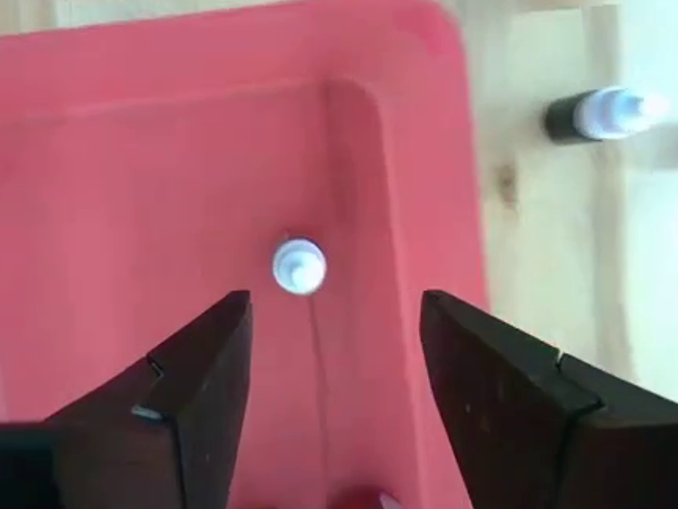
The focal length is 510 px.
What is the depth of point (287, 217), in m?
0.203
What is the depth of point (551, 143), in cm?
20.5
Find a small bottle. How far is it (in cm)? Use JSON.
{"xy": [612, 113], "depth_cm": 16.9}
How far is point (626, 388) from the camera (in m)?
0.067
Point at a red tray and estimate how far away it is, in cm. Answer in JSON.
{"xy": [61, 179], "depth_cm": 19.8}
